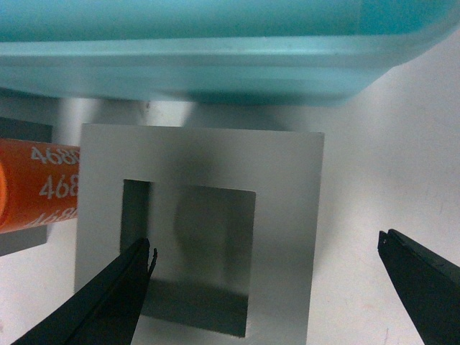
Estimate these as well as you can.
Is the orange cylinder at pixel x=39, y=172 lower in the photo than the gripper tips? no
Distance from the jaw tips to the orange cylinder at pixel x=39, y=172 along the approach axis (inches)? 1.7in
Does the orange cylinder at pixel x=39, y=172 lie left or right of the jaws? left
